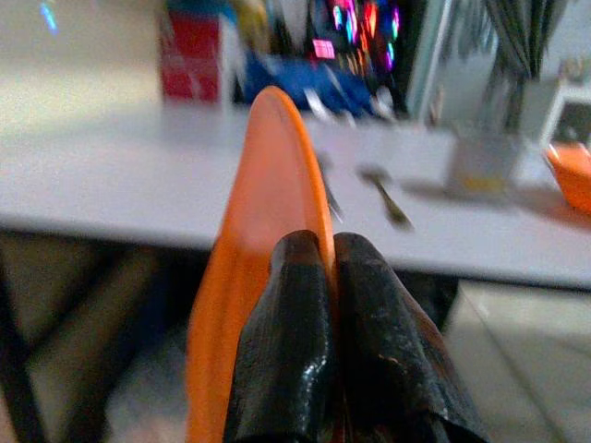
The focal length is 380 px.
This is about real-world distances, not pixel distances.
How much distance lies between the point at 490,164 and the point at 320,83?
2.226ft

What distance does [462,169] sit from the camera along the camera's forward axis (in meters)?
0.454

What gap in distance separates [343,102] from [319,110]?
0.087 metres

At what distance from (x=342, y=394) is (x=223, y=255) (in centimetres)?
16.8

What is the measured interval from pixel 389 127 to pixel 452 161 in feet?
1.467

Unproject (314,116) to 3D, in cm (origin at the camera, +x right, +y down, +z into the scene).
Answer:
(4.7, -26.5, 99.7)

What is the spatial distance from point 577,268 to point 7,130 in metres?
0.637

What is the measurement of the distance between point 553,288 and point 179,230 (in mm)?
318

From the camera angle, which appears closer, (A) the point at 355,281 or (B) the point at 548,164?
(A) the point at 355,281

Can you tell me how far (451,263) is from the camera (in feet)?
1.034

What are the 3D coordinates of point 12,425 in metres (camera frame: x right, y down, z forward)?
(-0.350, 0.259, 0.456)

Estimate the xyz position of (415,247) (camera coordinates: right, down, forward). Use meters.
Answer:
(0.106, 0.029, 0.335)

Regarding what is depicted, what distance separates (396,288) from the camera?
0.070 metres

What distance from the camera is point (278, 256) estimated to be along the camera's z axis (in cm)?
7.9

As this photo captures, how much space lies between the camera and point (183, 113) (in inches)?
33.94

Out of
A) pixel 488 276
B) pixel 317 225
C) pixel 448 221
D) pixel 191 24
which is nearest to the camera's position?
pixel 317 225

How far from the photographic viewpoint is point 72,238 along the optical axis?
29.7 cm

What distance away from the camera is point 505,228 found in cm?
39.7

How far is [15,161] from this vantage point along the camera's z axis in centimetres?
44.8

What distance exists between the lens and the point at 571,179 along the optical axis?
46.0 cm

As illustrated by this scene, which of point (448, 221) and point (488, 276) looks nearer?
point (488, 276)

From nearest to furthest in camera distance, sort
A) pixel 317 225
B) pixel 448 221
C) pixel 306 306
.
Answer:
1. pixel 306 306
2. pixel 317 225
3. pixel 448 221

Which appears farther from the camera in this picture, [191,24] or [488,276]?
[191,24]
